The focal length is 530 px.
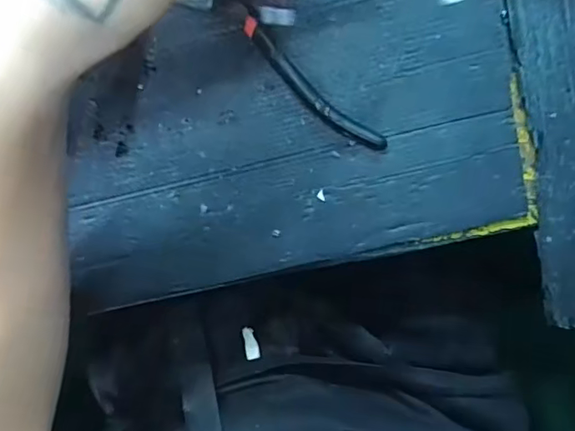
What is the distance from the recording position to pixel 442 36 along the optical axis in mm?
307

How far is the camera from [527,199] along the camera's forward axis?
31.5 cm

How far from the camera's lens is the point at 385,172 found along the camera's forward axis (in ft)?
1.040

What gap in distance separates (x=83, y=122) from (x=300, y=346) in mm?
223

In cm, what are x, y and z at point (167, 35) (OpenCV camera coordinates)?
(-7.2, -10.7, 31.6)

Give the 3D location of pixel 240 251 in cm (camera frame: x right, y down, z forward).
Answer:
(-2.9, 2.2, 32.6)

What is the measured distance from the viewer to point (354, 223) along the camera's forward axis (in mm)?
321

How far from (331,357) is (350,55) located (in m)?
0.216

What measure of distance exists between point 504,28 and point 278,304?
241mm

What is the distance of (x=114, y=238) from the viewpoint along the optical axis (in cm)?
33.4

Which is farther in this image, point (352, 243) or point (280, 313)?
point (280, 313)

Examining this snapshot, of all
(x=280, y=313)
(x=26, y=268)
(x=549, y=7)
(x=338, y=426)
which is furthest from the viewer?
(x=280, y=313)

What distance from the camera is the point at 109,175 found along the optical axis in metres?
0.328

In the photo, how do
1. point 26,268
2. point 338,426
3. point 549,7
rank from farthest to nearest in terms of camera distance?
point 338,426 > point 549,7 > point 26,268

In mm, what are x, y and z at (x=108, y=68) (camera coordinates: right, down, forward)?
(-107, -88, 318)

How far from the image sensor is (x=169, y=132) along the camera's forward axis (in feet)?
1.060

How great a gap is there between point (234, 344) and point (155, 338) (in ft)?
0.226

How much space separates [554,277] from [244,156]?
0.661 feet

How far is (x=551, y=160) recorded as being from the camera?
12.17 inches

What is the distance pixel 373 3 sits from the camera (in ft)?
1.015

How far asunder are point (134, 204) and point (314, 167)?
4.50 inches

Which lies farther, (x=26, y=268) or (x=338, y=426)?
(x=338, y=426)

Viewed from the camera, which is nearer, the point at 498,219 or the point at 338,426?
the point at 498,219
